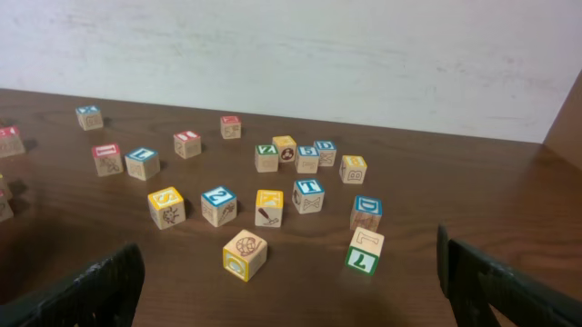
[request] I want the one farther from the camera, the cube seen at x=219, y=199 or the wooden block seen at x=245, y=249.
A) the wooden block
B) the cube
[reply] B)
